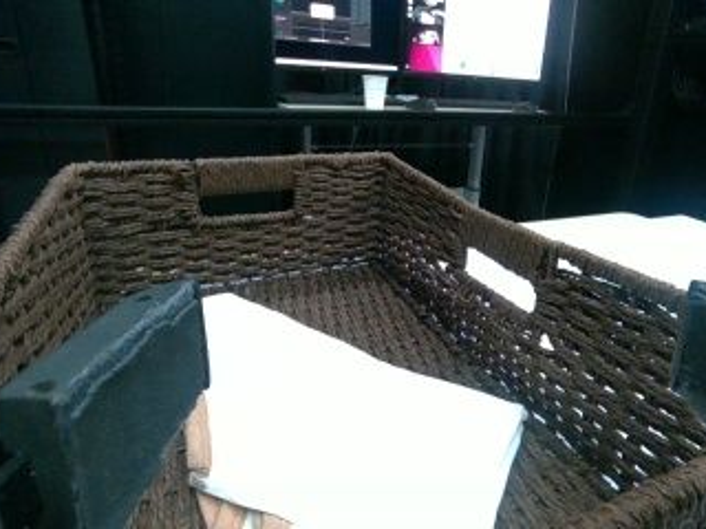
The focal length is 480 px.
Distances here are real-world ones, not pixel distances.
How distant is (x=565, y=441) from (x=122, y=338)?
0.869ft

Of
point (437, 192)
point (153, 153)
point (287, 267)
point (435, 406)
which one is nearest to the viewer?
point (435, 406)

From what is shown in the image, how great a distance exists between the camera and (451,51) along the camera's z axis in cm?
139.1

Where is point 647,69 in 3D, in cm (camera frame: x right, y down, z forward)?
(63.5, -42.2, 97.2)

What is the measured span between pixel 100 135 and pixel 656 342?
1290 mm

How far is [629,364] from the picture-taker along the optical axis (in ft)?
0.73

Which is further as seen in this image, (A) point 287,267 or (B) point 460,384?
(A) point 287,267

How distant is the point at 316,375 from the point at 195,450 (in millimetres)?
88

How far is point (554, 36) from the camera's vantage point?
1323 millimetres

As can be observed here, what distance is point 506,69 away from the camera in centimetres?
139.9

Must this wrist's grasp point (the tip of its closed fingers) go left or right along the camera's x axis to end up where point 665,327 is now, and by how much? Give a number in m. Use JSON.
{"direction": "right", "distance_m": 0.123}

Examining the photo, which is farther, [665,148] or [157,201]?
[665,148]

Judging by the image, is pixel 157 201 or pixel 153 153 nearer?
pixel 157 201

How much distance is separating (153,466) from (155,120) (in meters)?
0.91

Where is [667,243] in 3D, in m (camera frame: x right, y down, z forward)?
(0.447, -0.030, 0.639)

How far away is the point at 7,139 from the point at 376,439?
1.21 meters

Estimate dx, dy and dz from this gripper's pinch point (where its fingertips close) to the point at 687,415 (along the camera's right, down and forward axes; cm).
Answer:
(12.7, 5.9, 8.5)

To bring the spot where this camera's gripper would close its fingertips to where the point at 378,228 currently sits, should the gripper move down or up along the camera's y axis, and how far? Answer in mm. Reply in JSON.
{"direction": "up", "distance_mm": 43}

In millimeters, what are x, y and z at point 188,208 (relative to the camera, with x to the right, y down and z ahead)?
(-132, -46, 401)

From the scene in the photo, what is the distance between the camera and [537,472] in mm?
248

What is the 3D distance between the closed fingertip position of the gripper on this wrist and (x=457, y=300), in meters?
0.25

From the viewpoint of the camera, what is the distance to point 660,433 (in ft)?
0.69

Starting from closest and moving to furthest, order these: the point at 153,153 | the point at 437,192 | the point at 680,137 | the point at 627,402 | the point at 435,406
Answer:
the point at 627,402
the point at 435,406
the point at 437,192
the point at 680,137
the point at 153,153

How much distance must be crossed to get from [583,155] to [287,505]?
4.192 ft

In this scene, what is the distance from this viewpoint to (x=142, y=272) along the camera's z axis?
0.40m

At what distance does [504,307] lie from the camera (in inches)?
11.97

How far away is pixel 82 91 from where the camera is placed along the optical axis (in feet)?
3.95
